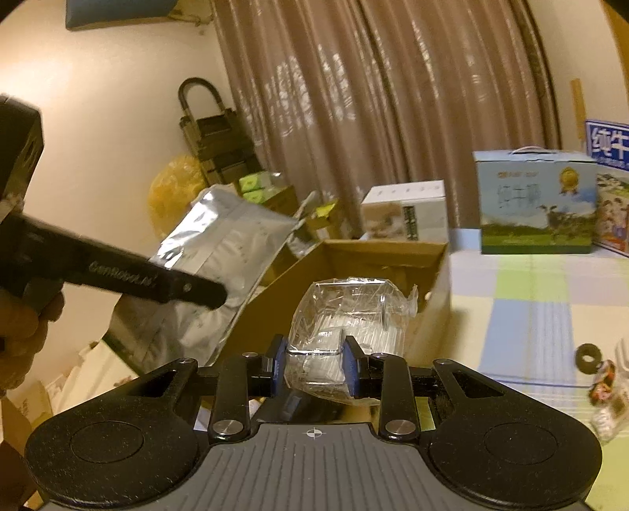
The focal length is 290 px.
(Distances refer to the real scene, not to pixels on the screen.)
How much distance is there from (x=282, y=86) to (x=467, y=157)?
114.6 cm

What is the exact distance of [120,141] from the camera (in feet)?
4.030

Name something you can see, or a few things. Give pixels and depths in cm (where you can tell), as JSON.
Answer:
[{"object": "foil bag", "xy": [219, 252], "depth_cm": 20.7}, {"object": "clear plastic container", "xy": [346, 311]}]

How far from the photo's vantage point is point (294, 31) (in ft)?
4.254

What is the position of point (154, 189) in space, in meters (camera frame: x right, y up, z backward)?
(-0.844, 0.438, -1.349)

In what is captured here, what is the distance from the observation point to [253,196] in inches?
58.13

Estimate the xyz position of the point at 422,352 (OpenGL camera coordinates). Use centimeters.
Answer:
(10.9, -8.1, -27.6)

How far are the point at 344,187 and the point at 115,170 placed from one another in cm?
134.5

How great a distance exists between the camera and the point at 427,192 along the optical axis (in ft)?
1.906

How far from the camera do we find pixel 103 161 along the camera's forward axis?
1.168 metres

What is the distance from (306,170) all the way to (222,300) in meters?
1.717

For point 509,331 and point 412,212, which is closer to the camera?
point 509,331

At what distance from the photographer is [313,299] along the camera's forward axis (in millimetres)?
170

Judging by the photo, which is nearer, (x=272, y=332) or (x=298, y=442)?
(x=298, y=442)

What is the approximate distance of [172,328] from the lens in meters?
0.179

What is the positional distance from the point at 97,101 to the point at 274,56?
1.078 m

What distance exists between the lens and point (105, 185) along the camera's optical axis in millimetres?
1204

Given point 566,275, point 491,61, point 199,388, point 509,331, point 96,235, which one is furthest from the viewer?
point 96,235
